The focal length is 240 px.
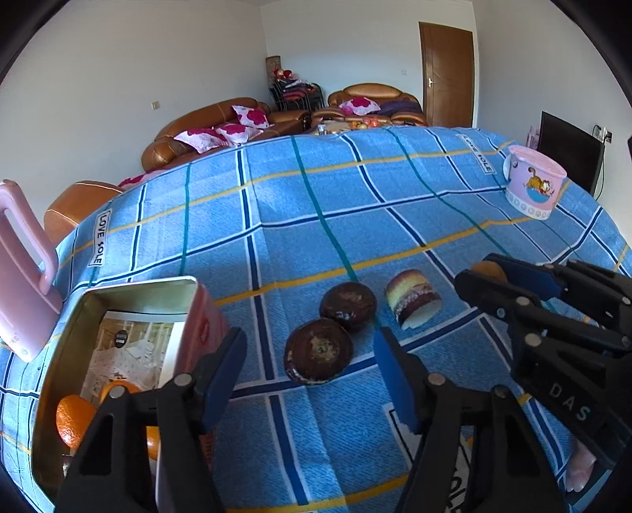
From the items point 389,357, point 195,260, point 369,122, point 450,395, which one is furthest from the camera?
point 369,122

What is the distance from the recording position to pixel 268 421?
118 millimetres

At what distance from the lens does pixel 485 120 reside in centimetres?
246.3

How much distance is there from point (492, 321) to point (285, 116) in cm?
341.0

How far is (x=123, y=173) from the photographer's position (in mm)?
1630

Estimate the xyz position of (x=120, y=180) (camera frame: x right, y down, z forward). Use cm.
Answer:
(-175.2, -82.9, 162.2)

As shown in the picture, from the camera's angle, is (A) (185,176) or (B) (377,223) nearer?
(B) (377,223)

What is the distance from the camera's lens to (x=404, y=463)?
0.295 ft

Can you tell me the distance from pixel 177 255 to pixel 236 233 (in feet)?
0.238

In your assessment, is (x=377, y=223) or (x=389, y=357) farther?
(x=377, y=223)

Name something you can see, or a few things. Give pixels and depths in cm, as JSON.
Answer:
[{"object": "pink tin", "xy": [119, 355], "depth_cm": 15.3}]

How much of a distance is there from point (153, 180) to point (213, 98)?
306.2 cm

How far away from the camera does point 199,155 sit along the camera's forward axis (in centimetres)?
167.1

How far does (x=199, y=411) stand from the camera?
61 mm

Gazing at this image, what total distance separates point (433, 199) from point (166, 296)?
29.9 centimetres

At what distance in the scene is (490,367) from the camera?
0.385ft

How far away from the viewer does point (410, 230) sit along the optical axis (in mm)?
223

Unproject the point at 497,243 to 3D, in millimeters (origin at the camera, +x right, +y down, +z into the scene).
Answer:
(192, -27, 190)
